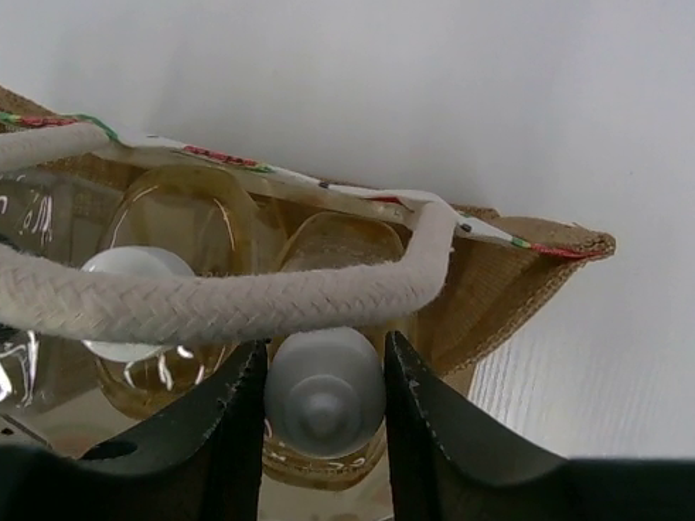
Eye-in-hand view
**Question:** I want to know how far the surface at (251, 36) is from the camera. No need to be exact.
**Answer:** Around 32 cm.

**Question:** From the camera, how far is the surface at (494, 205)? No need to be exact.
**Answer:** Around 32 cm.

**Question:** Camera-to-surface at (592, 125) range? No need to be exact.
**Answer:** Around 32 cm.

